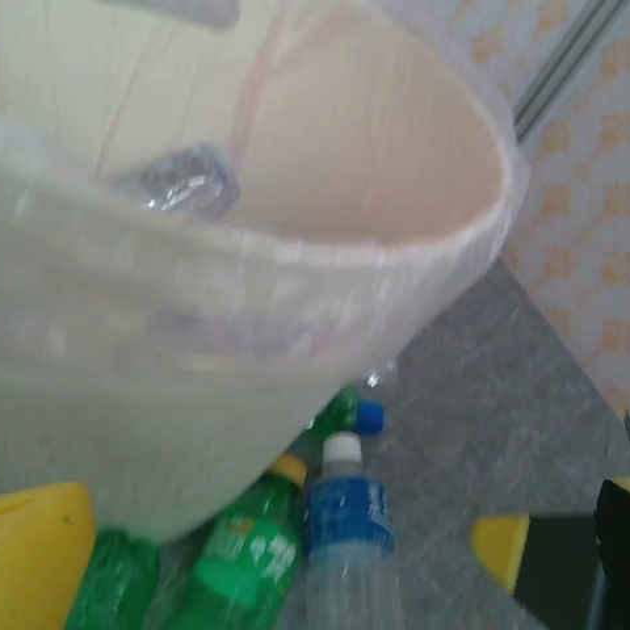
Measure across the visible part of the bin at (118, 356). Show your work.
Actual size ≈ 29.4 cm
Opposite edges: (224, 29), (224, 503)
Size in pixels = 503 - 29 = 474 px
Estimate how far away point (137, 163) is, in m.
0.367
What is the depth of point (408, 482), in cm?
46.1
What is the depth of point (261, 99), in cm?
34.5
